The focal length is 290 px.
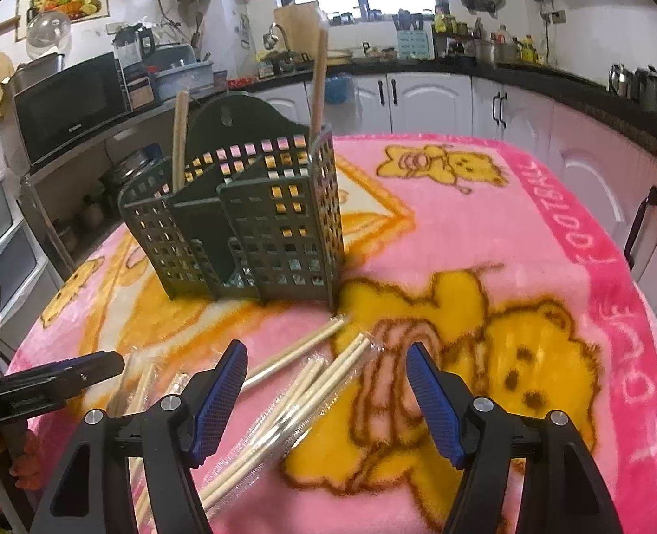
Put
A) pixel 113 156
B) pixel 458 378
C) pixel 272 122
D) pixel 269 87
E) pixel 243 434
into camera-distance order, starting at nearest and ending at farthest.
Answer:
pixel 458 378 → pixel 243 434 → pixel 272 122 → pixel 113 156 → pixel 269 87

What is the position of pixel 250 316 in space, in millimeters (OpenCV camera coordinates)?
(-63, 40, 224)

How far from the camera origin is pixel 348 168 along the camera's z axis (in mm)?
437

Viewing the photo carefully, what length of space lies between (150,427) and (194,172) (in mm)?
240

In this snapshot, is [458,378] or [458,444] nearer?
[458,444]

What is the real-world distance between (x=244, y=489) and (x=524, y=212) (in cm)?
38.2

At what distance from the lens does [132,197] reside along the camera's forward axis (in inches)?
8.03

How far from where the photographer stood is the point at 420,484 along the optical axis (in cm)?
10.8

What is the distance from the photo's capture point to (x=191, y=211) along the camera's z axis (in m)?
0.187

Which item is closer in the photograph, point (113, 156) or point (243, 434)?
point (243, 434)

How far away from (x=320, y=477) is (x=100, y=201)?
1.264m

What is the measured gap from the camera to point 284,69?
58.10 inches

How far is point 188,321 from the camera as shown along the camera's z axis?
0.228 metres

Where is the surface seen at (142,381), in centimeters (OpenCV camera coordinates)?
(-14.7, 9.0, 17.7)

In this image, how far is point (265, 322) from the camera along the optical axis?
0.217m

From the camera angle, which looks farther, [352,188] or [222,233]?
[352,188]

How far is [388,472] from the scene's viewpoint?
4.70 inches

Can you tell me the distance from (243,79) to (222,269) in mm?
1525

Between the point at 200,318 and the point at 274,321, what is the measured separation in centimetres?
7.2

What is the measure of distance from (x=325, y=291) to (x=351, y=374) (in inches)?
2.62

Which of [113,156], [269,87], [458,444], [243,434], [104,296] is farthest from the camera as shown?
[269,87]

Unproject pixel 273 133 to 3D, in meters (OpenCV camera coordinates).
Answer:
(-0.044, -0.107, 0.209)

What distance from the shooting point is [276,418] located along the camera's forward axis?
152 mm
